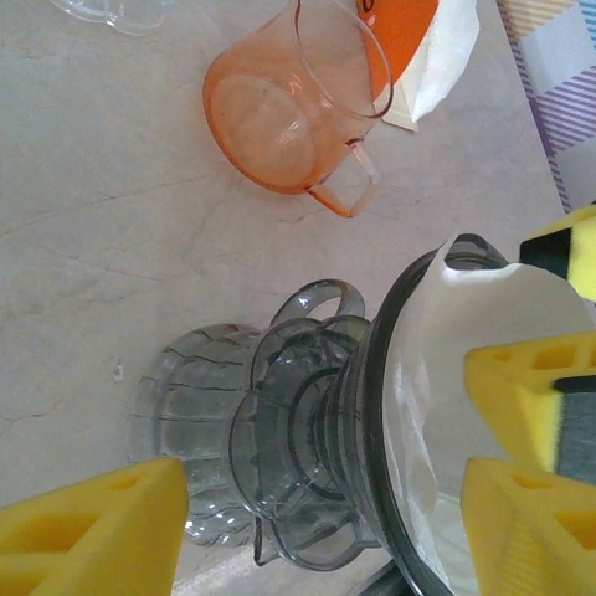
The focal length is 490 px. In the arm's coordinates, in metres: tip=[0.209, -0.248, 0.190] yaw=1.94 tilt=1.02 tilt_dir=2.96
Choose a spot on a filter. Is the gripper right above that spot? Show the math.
Filter: pixel (452, 324)
Spot straight below the gripper: (75, 482)
Error right in the picture: about 0.042 m
Error up in the picture: about 0.039 m
Picture right, in the arm's axes = (cos(yaw), sin(yaw)) = (cos(1.94), sin(1.94)) = (-0.361, 0.933)
Picture up, in the arm's axes = (-sin(yaw), cos(yaw)) = (-0.933, -0.361)
Move = error right * picture right + error up * picture up = 0.042 * (-0.361, 0.933) + 0.039 * (-0.933, -0.361) = (-0.052, 0.025) m
Goal = tip + move = (0.209, -0.248) + (-0.052, 0.025) = (0.157, -0.223) m
Length of the move = sqrt((-0.052)^2 + 0.025^2) = 0.058 m
Lined up (within 0.02 m)? 0.058 >= 0.02, so no
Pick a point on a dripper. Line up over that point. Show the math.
Dripper: pixel (297, 461)
Spot straight below the gripper: (75, 482)
Error right in the picture: about 0.046 m
Error up in the picture: about 0.007 m
Picture right, in the arm's axes = (cos(yaw), sin(yaw)) = (cos(1.94), sin(1.94)) = (-0.361, 0.933)
Picture up, in the arm's axes = (-sin(yaw), cos(yaw)) = (-0.933, -0.361)
Move = error right * picture right + error up * picture up = 0.046 * (-0.361, 0.933) + 0.007 * (-0.933, -0.361) = (-0.023, 0.040) m
Goal = tip + move = (0.209, -0.248) + (-0.023, 0.040) = (0.186, -0.208) m
Length of the move = sqrt((-0.023)^2 + 0.040^2) = 0.046 m
Already lined up (within 0.02 m)? 0.046 >= 0.02, so no
